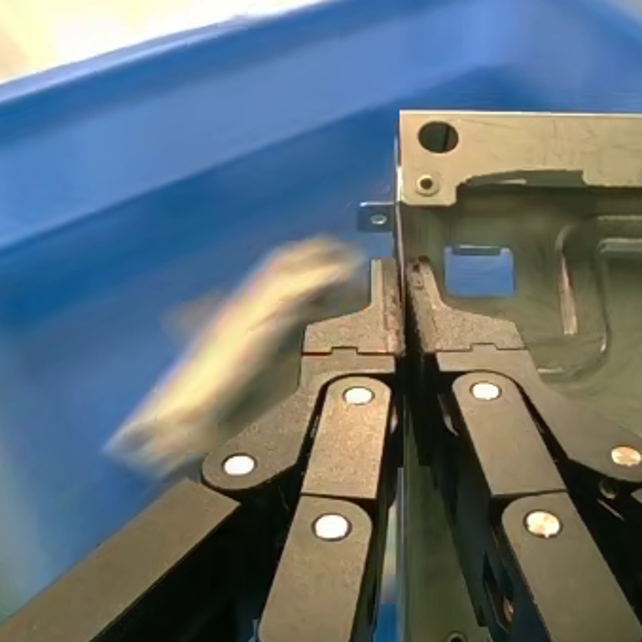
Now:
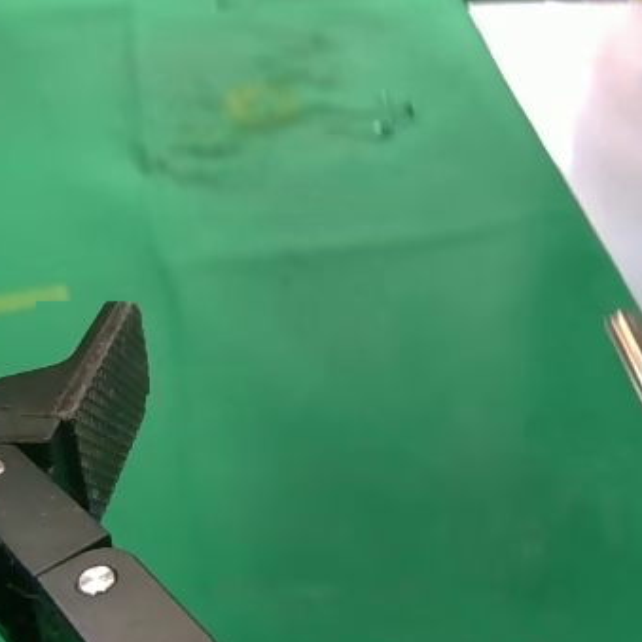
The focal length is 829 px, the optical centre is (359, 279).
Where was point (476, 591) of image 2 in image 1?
out of view
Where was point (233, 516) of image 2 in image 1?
out of view
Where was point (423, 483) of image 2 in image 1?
out of view
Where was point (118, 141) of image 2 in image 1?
out of view
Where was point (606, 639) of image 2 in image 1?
out of view
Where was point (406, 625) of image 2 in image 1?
out of view
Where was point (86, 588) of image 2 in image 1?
on the gripper
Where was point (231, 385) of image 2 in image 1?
out of view
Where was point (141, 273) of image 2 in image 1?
out of view
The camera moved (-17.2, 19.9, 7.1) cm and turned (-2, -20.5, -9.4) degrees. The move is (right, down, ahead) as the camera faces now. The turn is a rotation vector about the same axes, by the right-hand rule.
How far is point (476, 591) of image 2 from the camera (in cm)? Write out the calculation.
Same point in image 1: out of view, so can't triangulate
Depth by eye ≈ 34.2 cm
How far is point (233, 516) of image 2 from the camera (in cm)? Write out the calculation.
Same point in image 1: out of view, so can't triangulate
Depth by eye ≈ 35.7 cm
